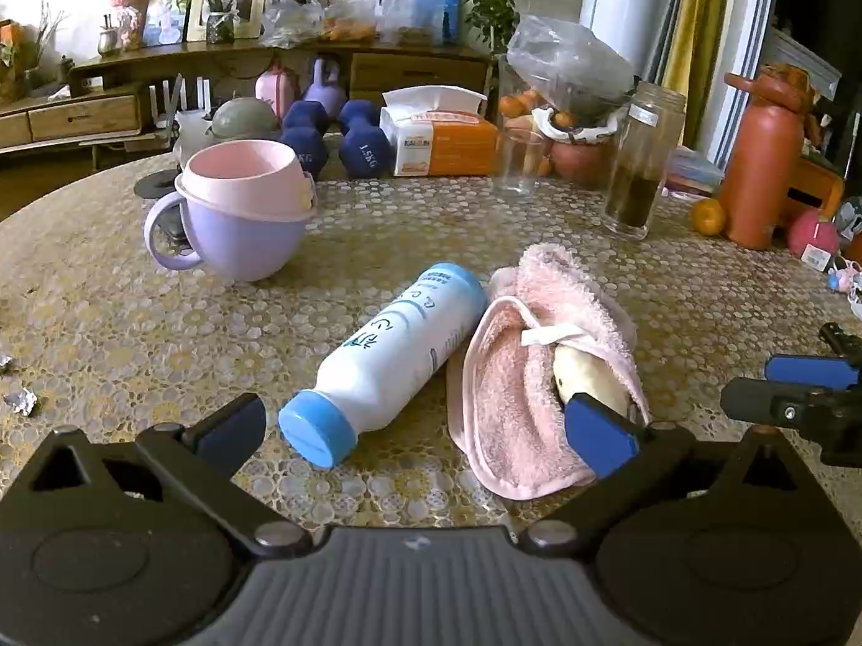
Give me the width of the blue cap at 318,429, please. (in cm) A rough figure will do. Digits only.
4

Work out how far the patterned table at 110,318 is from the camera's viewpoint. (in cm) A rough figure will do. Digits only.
31

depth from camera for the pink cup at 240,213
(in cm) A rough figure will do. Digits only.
30

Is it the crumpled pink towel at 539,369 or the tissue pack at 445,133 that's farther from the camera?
tissue pack

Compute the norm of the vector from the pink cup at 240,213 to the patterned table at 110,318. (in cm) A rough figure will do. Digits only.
14

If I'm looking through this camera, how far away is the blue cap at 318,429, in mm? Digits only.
208

